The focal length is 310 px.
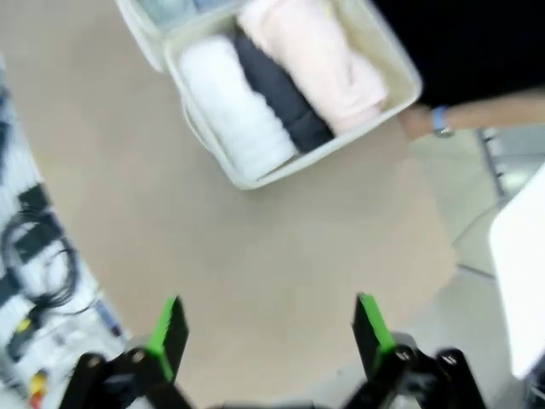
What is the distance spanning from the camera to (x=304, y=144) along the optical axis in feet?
1.41

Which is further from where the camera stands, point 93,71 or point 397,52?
point 93,71

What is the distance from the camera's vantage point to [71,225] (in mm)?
437

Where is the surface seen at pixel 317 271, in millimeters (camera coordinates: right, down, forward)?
(74, 100, 504)

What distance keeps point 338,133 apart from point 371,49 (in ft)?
0.50

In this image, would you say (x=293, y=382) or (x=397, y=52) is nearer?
(x=397, y=52)

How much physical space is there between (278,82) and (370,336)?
0.36m

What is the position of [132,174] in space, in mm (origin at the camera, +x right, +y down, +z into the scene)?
(-219, -58, 448)

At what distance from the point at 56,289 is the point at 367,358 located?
0.71 m

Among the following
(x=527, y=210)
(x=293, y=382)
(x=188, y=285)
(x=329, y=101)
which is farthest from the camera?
(x=527, y=210)

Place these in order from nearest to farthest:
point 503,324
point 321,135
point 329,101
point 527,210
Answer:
point 329,101
point 321,135
point 527,210
point 503,324

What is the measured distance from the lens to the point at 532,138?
65.27 inches

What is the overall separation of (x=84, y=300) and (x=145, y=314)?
0.784ft

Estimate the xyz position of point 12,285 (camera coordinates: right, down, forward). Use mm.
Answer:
(-616, 175, 528)

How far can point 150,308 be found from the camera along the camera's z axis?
1.528 ft

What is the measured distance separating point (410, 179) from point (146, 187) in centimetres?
45.0

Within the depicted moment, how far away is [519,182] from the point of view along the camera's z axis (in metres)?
1.49

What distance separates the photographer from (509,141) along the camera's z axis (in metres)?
1.61

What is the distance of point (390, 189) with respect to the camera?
514 mm

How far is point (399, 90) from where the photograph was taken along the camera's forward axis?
0.38 metres

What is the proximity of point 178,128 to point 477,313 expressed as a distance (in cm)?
213.5

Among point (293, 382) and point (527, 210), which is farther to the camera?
point (527, 210)

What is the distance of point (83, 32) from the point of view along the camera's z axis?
412 millimetres
